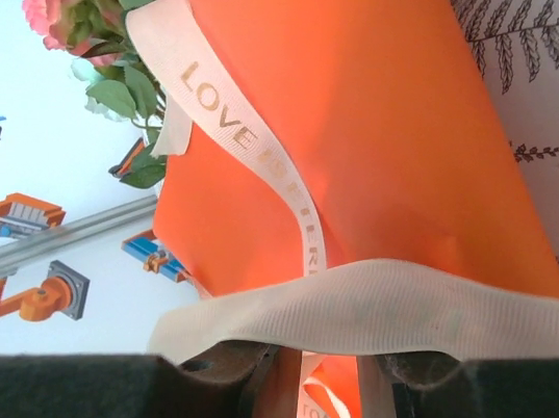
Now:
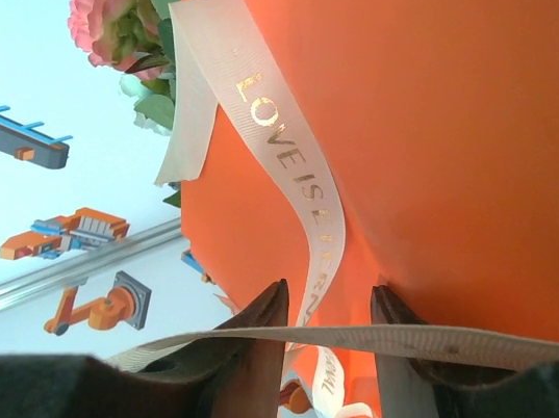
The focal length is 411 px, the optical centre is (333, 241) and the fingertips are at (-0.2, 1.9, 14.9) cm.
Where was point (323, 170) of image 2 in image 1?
[277, 144]
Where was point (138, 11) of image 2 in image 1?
out of view
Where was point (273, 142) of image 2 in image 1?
[224, 125]
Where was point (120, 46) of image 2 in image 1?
[75, 31]
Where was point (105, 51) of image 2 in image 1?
[61, 35]
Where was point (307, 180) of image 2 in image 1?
[267, 156]
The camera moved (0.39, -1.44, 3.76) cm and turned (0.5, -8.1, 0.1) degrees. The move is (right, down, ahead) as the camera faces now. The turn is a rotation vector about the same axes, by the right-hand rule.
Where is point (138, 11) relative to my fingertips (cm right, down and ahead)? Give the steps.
Match in image 1: out of view, so can't triangulate
Depth by eye ≈ 26.0 cm
Right of the camera ≈ -12.5 cm
Down from the camera ≈ -14.8 cm
From the fingertips = (right, down, depth) − fingertips = (-12.5, -14.8, 26.0) − (-0.2, 1.9, 14.9) = (-12.3, -16.7, 11.1) cm
Would the fingertips close on that exact spot? no
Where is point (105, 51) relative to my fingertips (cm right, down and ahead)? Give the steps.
Match in image 1: (61, 35)
Lens distortion: small
With the camera's turn undone = (61, 35) rotated by (-0.5, 8.1, -0.1) degrees = (138, 55)
Parallax in x = 138 − 105 = 33 px
Pixels from centre = 138 − 333 = -195 px
Depth = (focal length × move right − pixels from centre × move ahead) ÷ parallax = (411 × 0.39 − (-195) × 3.76) ÷ 33 = (160.29 − (-733.2)) ÷ 33 = 893.49 ÷ 33 = 27.1 cm
Right of the camera ≈ -15.2 cm
Down from the camera ≈ -12.7 cm
From the fingertips = (right, down, depth) − fingertips = (-15.2, -12.7, 27.1) − (-0.2, 1.9, 14.9) = (-15.0, -14.6, 12.2) cm
Would the fingertips close on that exact spot? no
